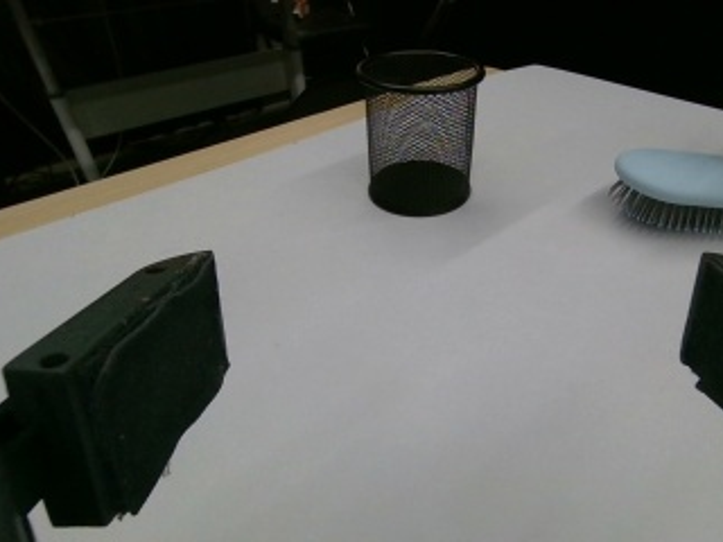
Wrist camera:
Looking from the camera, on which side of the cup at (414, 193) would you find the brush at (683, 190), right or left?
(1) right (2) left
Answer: (1)
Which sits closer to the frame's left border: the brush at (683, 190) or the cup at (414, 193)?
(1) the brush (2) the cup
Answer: (2)
